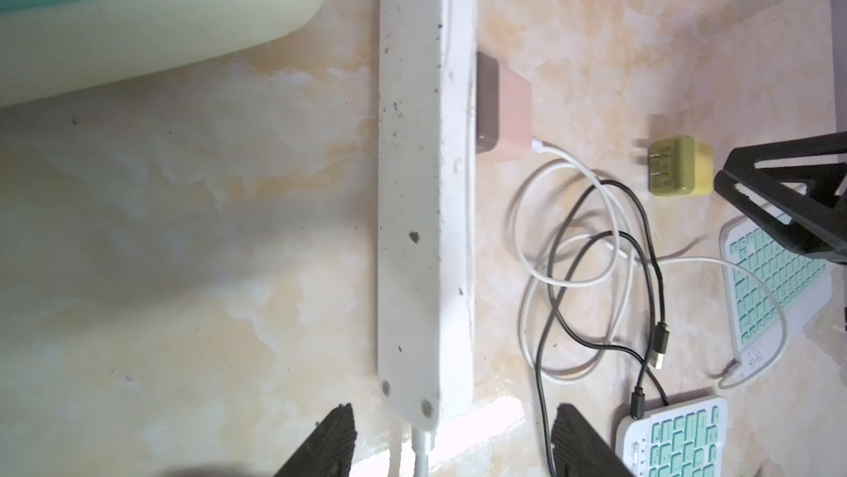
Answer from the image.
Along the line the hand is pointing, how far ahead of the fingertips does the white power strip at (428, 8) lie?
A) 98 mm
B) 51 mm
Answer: A) 98 mm
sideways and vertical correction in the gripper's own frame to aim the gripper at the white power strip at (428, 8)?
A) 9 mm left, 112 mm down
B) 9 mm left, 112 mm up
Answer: B) 9 mm left, 112 mm up
